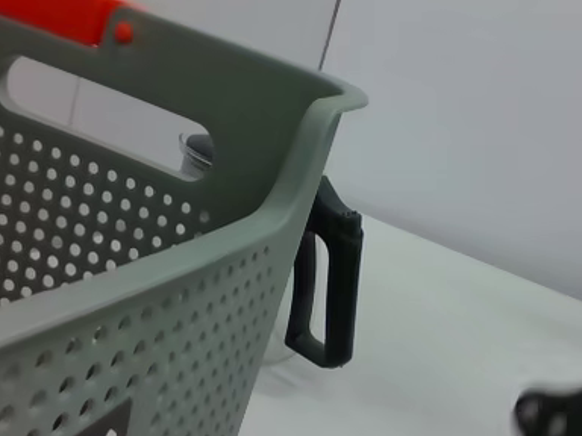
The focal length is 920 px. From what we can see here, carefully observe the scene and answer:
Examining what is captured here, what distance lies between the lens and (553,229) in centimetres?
90.6

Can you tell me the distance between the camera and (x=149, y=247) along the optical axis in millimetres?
421

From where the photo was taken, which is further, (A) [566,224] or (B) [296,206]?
(A) [566,224]

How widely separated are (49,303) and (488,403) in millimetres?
455

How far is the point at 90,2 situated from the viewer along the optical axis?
0.42 meters

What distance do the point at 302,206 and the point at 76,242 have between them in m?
0.16

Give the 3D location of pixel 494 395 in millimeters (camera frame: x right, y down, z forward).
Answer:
(137, 120, 611)

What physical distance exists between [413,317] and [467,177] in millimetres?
261

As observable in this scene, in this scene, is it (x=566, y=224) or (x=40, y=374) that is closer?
(x=40, y=374)

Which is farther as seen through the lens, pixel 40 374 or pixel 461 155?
pixel 461 155

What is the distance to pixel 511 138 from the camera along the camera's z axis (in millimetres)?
904

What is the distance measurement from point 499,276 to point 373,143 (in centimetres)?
19.4

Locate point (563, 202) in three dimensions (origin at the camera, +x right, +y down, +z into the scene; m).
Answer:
(0.265, -0.015, 0.897)

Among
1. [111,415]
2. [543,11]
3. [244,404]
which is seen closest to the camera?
[111,415]

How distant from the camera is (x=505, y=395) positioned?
616mm

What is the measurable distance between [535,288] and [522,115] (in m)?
0.17

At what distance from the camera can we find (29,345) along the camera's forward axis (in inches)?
7.55

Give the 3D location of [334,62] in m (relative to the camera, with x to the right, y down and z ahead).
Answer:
(0.045, -0.160, 0.961)

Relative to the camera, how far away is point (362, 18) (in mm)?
939

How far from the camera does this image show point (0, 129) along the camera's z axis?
0.44 m

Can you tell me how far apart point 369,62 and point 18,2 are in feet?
1.85

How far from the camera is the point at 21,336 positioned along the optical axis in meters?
0.18

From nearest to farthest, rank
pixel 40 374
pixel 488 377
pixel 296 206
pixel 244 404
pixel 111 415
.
pixel 40 374 → pixel 111 415 → pixel 296 206 → pixel 244 404 → pixel 488 377
